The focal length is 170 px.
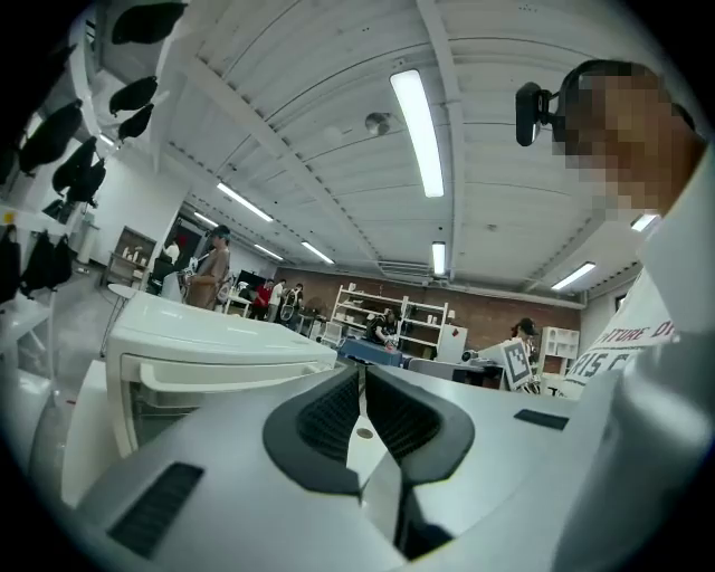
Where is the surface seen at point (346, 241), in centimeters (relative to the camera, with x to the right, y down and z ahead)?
(-29.9, -106.4, 413.2)

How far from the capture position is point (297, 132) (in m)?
1.51

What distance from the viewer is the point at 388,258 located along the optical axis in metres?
4.48

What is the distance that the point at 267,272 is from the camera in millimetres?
5671

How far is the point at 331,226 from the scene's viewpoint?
11.733 feet

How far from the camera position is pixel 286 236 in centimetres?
459.3

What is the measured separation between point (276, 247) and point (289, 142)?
381.8 centimetres

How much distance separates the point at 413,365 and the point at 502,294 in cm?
475.2

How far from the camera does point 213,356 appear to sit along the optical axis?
0.17 meters

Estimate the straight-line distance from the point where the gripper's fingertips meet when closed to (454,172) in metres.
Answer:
1.99

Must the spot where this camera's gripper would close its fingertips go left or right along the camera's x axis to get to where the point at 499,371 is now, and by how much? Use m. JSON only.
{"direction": "right", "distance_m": 0.175}

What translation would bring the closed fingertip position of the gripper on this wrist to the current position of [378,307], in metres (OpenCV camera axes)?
(0.514, 0.583, 4.404)

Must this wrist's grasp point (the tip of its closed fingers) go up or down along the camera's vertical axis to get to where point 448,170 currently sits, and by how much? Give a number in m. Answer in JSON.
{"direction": "up", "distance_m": 1.327}

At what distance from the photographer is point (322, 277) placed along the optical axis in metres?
5.11

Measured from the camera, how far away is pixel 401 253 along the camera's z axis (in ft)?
13.06

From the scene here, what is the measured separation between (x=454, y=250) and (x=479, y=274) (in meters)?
1.51

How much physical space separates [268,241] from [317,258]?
175.2 cm

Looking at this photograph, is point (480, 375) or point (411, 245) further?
point (411, 245)

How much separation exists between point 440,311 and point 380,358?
7.331ft

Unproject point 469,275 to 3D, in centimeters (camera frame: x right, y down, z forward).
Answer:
(277.9, -22.5, 378.7)

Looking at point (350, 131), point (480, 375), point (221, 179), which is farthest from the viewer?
point (221, 179)

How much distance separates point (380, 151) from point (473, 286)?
3795 mm

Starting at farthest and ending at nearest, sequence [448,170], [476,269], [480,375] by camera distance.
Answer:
[476,269] → [448,170] → [480,375]

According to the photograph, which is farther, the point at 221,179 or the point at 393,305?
the point at 393,305

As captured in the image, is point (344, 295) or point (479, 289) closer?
point (479, 289)

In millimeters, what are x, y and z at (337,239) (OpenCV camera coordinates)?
(-528, -1133, 4162)

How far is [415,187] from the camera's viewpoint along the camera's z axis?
1.97 metres
